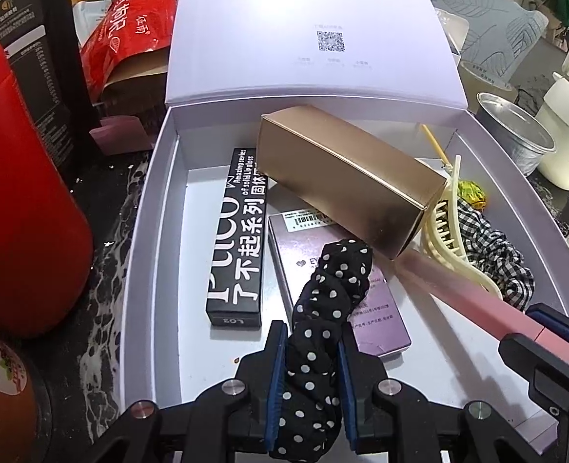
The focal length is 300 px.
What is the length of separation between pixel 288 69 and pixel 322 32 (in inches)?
1.71

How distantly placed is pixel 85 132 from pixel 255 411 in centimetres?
23.9

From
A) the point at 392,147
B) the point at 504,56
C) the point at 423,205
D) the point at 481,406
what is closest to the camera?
the point at 481,406

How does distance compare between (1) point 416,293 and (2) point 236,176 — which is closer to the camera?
(1) point 416,293

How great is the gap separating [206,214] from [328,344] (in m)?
0.116

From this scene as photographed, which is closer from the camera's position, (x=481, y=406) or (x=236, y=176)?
(x=481, y=406)

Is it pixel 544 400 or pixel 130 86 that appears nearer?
pixel 544 400

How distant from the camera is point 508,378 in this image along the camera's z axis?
0.395ft

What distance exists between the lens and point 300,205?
17.6 cm

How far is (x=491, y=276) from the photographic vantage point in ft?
0.464

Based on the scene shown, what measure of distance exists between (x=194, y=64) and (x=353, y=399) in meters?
0.198

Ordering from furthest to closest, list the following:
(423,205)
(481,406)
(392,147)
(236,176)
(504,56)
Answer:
(504,56), (236,176), (392,147), (423,205), (481,406)

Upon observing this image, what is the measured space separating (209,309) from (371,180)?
0.304 feet

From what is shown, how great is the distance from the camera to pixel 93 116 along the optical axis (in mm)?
196

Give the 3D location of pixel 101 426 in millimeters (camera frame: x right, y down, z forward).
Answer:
(-96, 95, 107)

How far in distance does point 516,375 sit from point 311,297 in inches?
5.39

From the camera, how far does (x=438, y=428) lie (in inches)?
2.28

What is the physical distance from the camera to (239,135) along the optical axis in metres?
0.192

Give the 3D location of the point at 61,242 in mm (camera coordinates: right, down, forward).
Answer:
(-120, 4, 128)

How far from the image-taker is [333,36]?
0.585 feet

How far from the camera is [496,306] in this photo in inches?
4.05

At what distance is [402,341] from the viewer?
0.403 ft

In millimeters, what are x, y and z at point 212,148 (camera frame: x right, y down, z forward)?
(-50, -57, 196)
